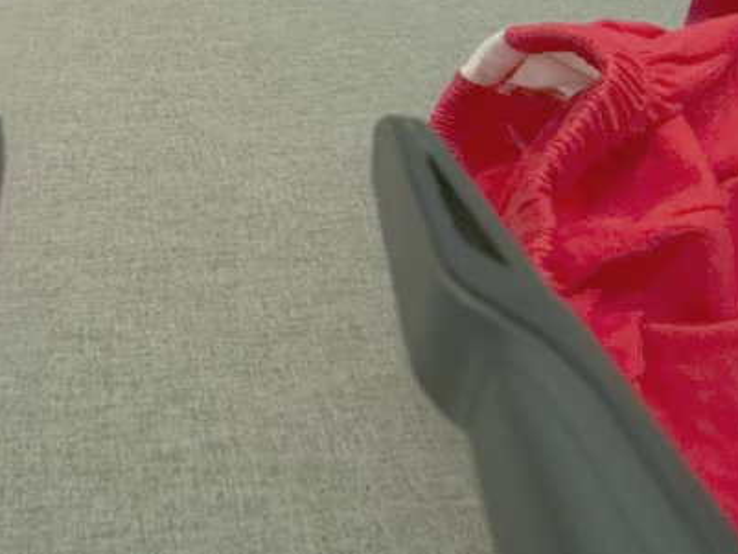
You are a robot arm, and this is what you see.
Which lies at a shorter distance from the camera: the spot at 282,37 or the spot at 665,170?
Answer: spot at 665,170
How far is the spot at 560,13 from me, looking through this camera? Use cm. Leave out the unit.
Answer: 39.3
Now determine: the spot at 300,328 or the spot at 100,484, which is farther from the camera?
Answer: spot at 300,328
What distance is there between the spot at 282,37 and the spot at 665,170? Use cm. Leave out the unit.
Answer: 18.0
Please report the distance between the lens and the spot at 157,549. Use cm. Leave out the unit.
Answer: 20.4
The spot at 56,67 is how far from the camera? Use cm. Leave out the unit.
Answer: 32.6
